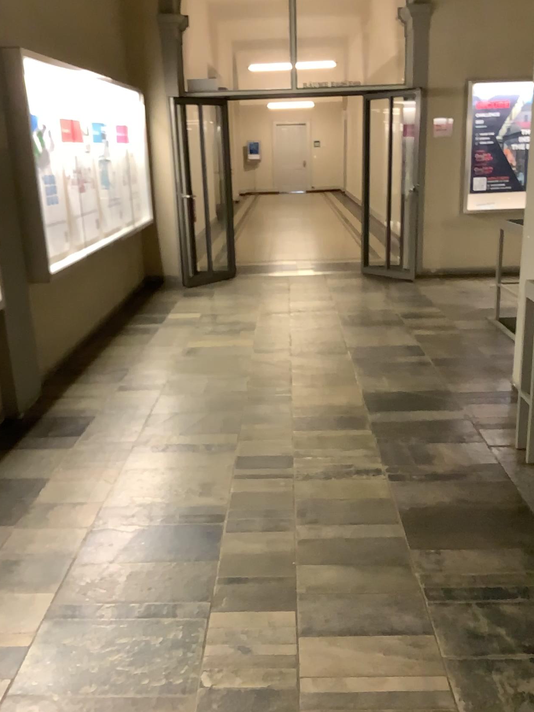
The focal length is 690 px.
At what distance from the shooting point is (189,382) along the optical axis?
4789 millimetres

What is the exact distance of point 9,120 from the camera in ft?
13.2

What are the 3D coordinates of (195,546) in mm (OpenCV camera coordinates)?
(-294, 780, 2850)

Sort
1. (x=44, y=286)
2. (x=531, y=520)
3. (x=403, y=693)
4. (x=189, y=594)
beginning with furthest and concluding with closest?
(x=44, y=286)
(x=531, y=520)
(x=189, y=594)
(x=403, y=693)

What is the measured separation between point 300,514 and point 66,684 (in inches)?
48.6

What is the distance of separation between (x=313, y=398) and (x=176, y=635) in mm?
2269

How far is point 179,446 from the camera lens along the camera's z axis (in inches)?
150

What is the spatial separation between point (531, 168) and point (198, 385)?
8.29ft

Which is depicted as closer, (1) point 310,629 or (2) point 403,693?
(2) point 403,693

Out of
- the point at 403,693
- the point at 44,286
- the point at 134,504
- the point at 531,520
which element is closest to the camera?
the point at 403,693

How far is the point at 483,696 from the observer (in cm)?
204

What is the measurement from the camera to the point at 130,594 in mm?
2557

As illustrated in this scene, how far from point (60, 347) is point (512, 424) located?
10.3 ft

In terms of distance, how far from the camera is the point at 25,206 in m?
4.26

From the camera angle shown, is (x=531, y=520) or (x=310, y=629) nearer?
(x=310, y=629)

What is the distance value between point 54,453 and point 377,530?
1.85 metres

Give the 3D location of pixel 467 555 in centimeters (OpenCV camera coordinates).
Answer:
(79, 78, 271)

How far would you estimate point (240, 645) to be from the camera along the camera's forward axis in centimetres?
228

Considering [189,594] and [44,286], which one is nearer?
[189,594]

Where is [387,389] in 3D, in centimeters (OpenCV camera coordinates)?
(80, 22, 455)

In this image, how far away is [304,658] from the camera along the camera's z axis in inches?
87.1

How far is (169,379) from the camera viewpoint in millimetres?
4865

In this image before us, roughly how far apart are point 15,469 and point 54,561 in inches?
38.5
